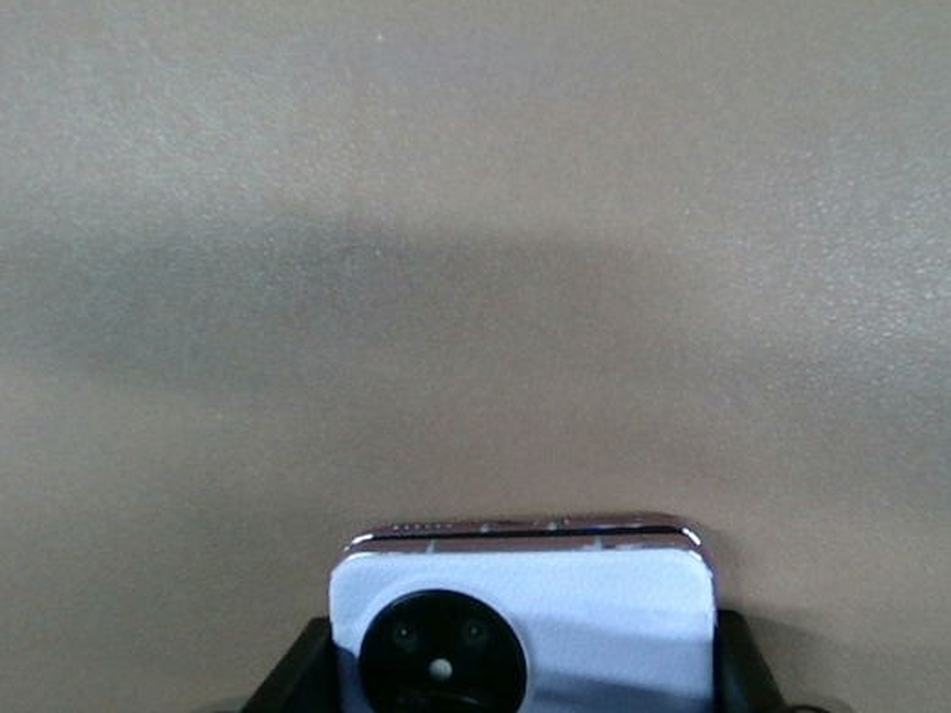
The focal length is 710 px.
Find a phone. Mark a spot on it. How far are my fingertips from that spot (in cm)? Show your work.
Where the fingertips would meet: at (529, 636), depth ≈ 16.4 cm
Phone: at (528, 658), depth ≈ 13.8 cm
Forward = object depth - fingertip depth = 13.8 - 16.4 = -2.6 cm
Right of the fingertips ≈ 0.1 cm
Down from the fingertips ≈ -0.5 cm
Total distance = √(forward² + right² + down²) = √((-2.6)² + 0.1² + (-0.5)²) = 2.6 cm
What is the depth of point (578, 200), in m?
0.141
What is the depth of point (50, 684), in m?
0.163
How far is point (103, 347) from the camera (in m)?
0.152
